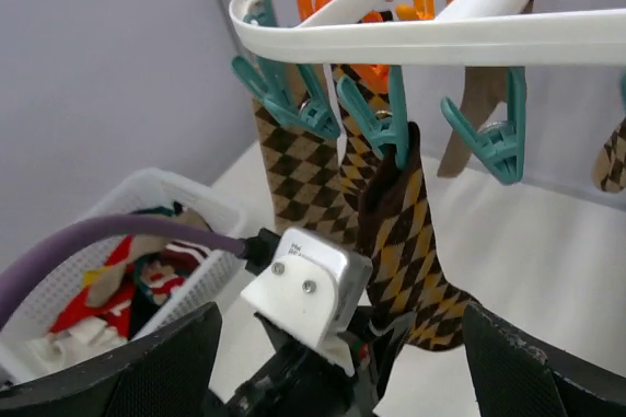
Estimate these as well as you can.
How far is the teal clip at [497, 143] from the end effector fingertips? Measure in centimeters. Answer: 10.9
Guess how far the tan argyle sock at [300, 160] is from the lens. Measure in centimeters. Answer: 41.4
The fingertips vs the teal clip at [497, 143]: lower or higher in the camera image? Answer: lower
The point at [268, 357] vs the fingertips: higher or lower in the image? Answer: lower
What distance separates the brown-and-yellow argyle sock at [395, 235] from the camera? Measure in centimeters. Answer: 26.9
